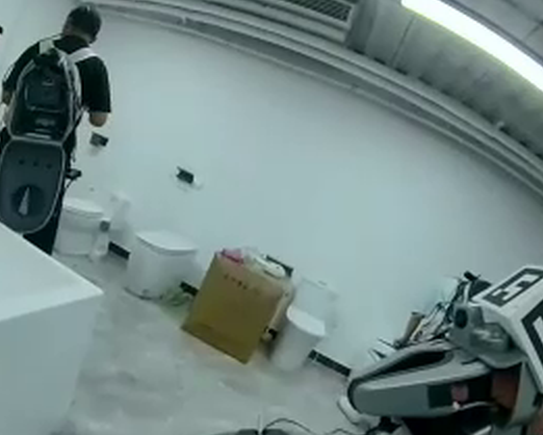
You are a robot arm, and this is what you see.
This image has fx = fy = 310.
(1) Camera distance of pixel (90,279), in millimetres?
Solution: Approximately 2259 millimetres.
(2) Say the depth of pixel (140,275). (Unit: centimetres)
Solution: Approximately 240.5 centimetres.
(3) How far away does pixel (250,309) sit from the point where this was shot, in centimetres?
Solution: Approximately 219.2 centimetres.
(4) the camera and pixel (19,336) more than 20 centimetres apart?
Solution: Yes.
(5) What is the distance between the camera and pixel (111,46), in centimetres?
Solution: Approximately 328.1 centimetres.
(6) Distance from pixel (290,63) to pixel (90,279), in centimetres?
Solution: Approximately 267.6 centimetres.
